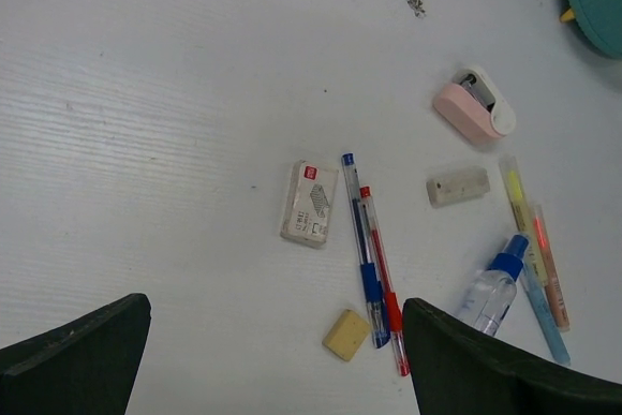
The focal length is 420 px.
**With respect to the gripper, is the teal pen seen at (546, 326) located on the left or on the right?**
right

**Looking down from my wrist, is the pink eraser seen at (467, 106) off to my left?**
nope

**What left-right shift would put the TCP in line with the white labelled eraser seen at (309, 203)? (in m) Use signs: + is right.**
0.020

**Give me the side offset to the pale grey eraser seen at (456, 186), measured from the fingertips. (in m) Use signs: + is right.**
0.141

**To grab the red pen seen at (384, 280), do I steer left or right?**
right

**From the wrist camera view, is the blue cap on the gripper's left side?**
nope

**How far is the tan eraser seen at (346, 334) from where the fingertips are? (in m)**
0.167

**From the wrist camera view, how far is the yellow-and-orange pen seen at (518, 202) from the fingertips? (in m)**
0.310

